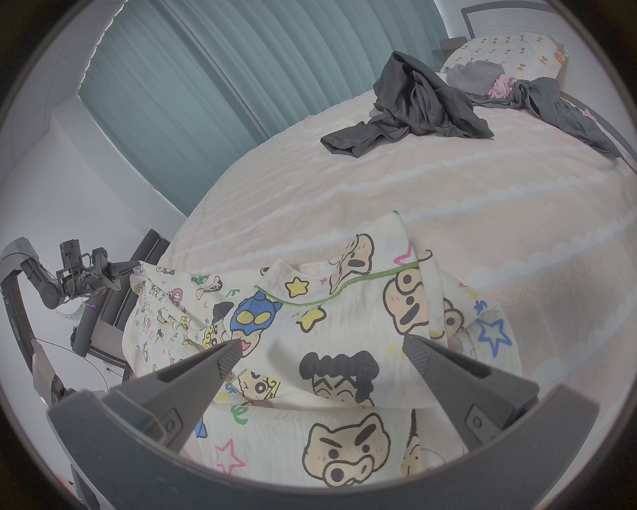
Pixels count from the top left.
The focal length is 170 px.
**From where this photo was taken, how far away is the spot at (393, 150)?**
Approximately 23.4 centimetres

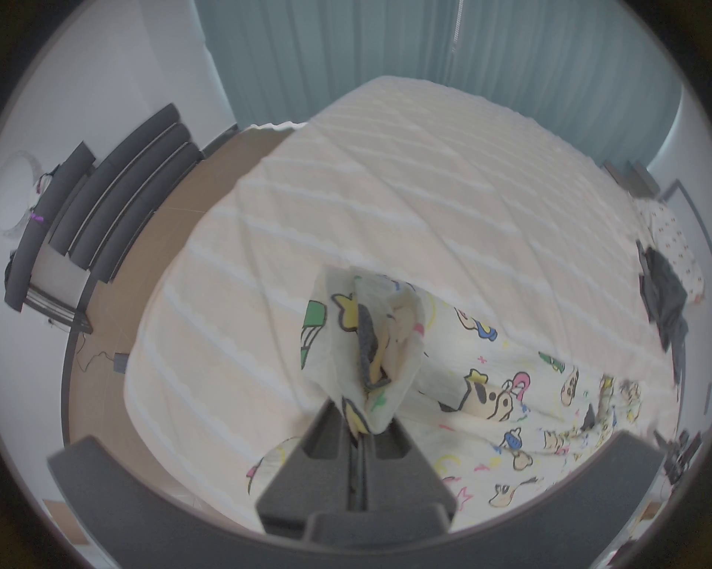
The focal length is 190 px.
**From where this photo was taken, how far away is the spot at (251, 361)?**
Approximately 16.5 centimetres

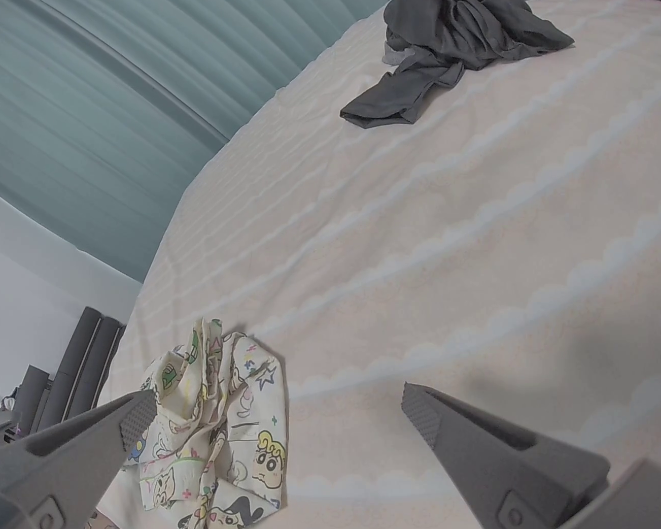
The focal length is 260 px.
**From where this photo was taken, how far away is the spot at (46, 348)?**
Approximately 118.7 centimetres

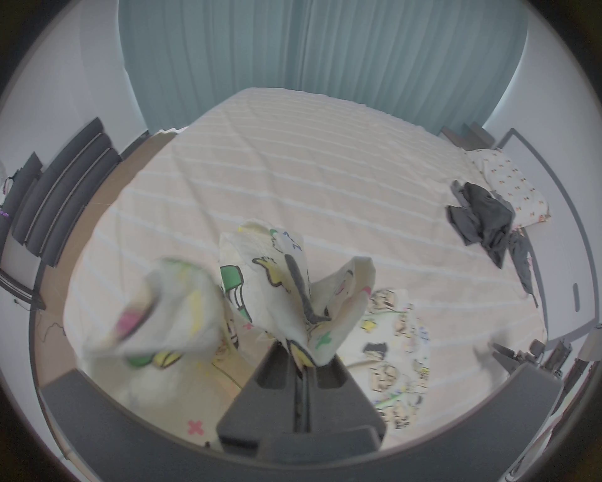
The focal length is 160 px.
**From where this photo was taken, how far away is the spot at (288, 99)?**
Approximately 70.5 centimetres

